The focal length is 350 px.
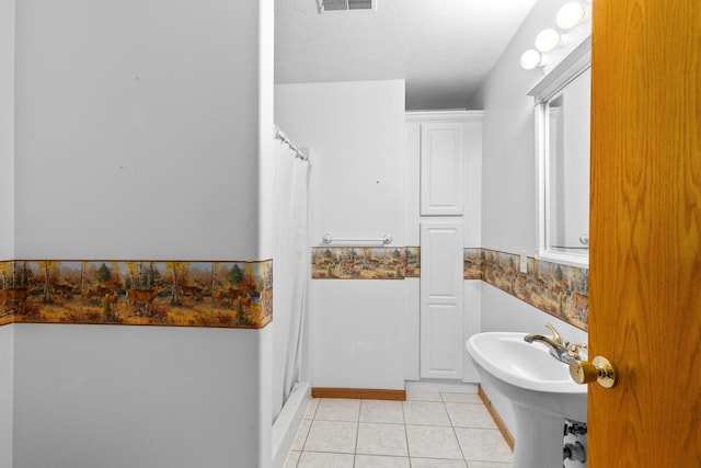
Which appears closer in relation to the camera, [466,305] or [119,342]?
[119,342]

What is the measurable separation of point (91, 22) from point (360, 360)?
2365mm

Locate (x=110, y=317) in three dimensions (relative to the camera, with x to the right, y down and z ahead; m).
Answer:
(-0.81, 0.28, 1.19)

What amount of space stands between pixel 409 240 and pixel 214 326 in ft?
6.00

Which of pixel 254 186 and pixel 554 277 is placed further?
pixel 554 277

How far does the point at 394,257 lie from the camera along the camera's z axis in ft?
8.52

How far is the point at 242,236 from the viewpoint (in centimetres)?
116

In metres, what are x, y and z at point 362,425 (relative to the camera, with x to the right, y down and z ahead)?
(0.07, 1.21, 2.22)

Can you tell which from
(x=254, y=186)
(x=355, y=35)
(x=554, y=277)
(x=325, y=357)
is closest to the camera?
(x=254, y=186)

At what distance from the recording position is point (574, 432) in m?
1.21

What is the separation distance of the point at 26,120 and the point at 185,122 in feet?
1.85

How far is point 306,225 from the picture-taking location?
2.46 m

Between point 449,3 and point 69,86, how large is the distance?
170 centimetres

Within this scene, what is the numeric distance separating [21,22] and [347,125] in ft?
5.89

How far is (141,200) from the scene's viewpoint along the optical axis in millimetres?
1177

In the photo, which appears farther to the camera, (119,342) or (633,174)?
(119,342)

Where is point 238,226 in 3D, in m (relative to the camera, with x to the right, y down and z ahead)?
(-0.37, -0.03, 1.16)

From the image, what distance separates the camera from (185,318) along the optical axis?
1167 millimetres

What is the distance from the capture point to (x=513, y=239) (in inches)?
81.4

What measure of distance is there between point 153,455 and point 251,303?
62 cm

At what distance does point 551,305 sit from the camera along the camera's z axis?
5.12 ft

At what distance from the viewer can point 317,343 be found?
2.62 metres

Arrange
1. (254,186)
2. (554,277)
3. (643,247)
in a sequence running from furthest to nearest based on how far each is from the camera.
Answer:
(554,277) → (254,186) → (643,247)
